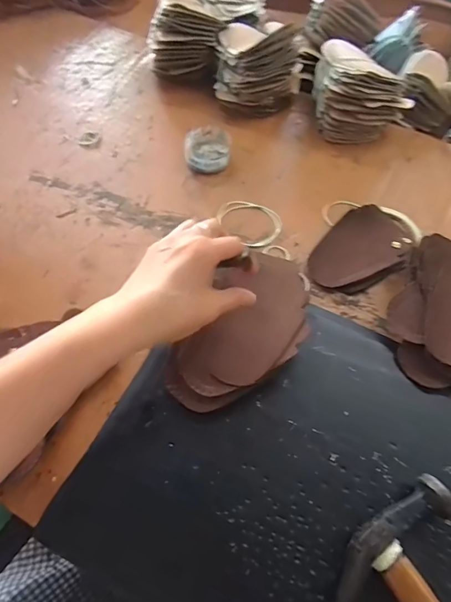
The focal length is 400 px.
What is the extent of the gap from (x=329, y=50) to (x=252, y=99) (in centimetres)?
13.5

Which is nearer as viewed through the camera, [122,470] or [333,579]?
[333,579]

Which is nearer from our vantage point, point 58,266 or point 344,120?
point 58,266

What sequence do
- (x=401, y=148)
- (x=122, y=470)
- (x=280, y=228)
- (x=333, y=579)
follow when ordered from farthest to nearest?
(x=401, y=148) → (x=280, y=228) → (x=122, y=470) → (x=333, y=579)

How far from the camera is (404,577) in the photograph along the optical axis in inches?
12.11

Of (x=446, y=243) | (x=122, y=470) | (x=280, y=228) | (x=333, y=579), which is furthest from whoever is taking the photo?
(x=280, y=228)

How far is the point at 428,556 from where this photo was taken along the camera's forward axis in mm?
333

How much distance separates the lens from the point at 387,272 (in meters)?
0.486

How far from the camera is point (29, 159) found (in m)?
0.561

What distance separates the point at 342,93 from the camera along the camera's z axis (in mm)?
557

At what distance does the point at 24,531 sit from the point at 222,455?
0.236 meters

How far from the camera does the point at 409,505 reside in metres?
0.330

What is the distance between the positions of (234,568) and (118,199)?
0.436 meters

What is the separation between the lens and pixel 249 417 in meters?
0.385

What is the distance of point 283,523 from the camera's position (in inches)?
13.50

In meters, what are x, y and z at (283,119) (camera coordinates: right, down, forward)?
(0.090, -0.281, 0.626)

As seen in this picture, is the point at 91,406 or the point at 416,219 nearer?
the point at 91,406

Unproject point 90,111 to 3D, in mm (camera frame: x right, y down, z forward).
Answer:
(-208, -290, 620)

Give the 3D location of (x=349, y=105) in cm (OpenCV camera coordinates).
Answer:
(17.2, -27.0, 55.8)

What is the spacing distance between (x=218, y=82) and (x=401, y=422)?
1.745ft

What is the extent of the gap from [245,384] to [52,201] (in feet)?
1.188

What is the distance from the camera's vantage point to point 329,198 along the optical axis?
54.9 cm

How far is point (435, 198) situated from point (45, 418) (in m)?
0.544
